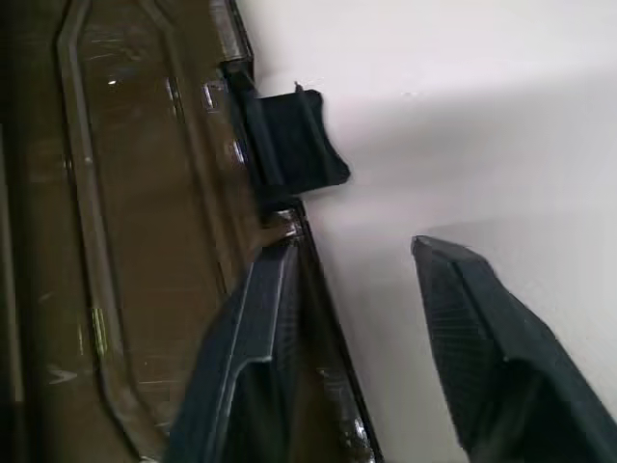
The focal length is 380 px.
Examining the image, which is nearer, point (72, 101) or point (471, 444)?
point (471, 444)

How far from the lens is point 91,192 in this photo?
0.103 m

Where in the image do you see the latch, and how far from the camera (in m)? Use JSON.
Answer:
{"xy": [294, 136], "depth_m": 0.114}

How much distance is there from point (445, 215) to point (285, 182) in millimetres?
48

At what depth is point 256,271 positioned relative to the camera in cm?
7.5

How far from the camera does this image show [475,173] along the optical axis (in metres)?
0.117

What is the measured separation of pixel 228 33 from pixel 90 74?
4.5 cm

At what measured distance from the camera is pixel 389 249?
10.7 centimetres

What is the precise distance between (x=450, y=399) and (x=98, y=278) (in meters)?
0.088

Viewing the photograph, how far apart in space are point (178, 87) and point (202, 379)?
0.091 metres

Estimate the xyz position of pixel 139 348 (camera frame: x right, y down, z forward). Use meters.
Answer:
(-0.039, 0.028, 0.090)

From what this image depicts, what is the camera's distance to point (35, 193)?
103mm

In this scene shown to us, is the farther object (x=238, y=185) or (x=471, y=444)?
(x=238, y=185)

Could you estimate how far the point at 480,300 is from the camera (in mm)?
66

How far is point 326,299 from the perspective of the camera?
9.4 cm

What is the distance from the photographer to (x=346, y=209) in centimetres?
11.0

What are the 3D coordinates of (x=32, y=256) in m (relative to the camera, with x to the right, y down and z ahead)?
(-0.070, 0.006, 0.097)
